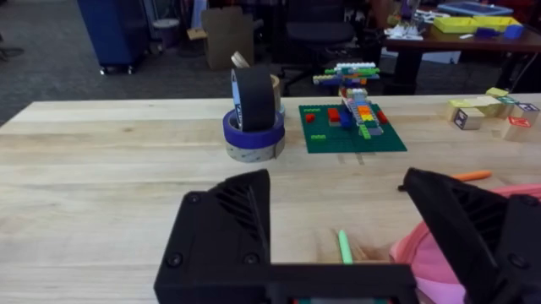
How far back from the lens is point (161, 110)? 0.62 meters.
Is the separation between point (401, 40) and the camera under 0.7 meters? No.
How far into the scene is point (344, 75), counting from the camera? 0.52 meters.
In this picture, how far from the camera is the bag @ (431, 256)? 0.28 meters.
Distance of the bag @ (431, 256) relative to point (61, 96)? 3.24 meters.
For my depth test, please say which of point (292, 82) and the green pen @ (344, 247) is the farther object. Point (292, 82).
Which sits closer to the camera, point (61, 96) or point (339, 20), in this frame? Point (339, 20).
